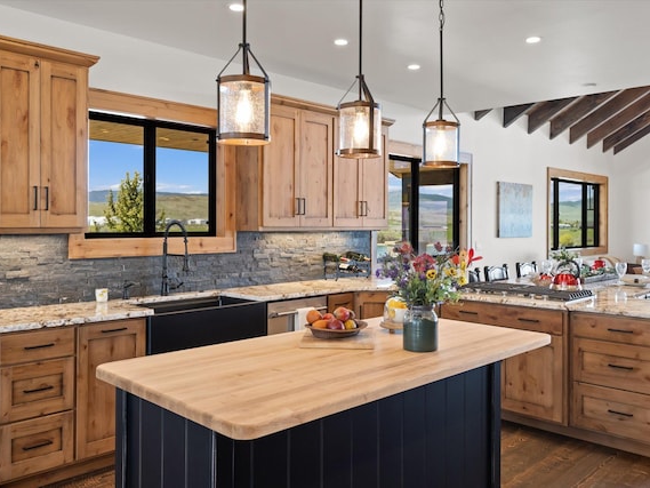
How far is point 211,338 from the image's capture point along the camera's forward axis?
3.93m

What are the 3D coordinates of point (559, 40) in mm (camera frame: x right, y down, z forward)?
(1671, -1451, 4172)

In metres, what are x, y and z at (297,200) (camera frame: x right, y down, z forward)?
(-0.23, -0.36, 4.94)

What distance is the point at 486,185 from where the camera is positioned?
25.3ft

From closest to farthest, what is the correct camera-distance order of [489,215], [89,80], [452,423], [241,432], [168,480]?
[241,432] → [168,480] → [452,423] → [89,80] → [489,215]

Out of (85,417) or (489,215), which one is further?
(489,215)

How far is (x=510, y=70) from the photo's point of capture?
4.96 metres

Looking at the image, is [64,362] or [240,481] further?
[64,362]

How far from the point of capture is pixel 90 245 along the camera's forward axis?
4.04m

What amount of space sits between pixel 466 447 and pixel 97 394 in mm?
2072

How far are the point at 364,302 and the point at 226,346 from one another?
2.39 metres

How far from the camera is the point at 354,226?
5432 millimetres

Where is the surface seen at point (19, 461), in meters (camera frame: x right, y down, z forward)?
(-1.58, 1.12, 3.10)

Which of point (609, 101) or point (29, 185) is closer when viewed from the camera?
point (29, 185)

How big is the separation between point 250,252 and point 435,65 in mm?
2197

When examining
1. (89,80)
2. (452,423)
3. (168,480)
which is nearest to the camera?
(168,480)

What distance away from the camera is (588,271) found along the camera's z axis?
19.4 ft

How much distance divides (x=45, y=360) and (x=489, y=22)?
131 inches

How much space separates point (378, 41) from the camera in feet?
13.9

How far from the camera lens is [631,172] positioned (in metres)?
10.9

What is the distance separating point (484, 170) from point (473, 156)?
13.2 inches

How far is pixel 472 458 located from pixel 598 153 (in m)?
9.24

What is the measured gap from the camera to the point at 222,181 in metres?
4.82
